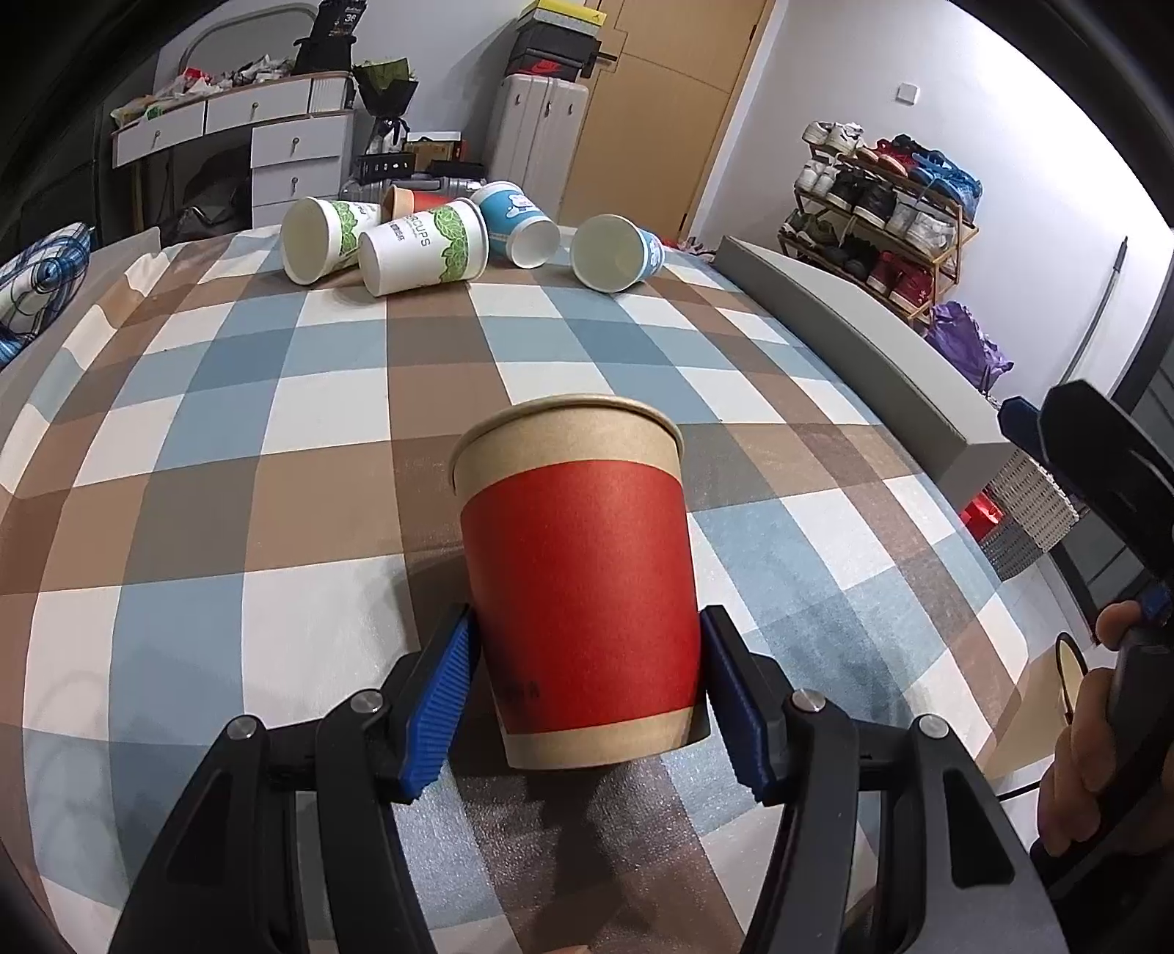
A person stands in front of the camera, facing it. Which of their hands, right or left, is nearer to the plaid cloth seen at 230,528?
Right
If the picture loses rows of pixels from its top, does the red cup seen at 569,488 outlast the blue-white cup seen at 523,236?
Yes
